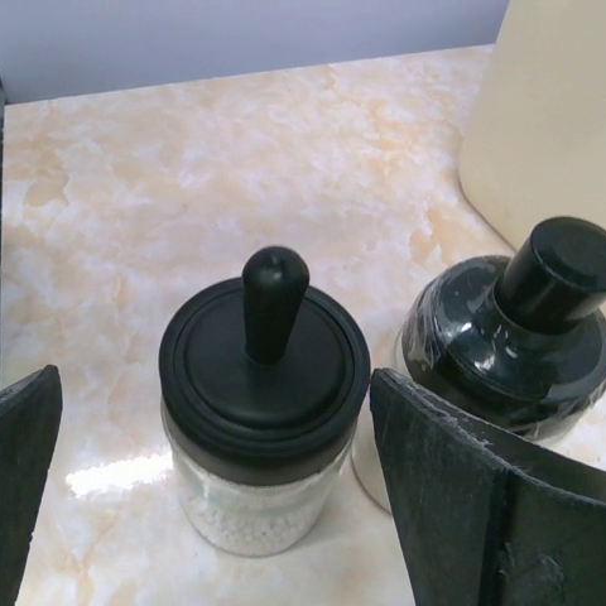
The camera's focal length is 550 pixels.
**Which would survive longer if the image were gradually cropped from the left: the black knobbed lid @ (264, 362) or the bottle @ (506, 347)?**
the bottle

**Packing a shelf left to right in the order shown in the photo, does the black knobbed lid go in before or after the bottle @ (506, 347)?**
before

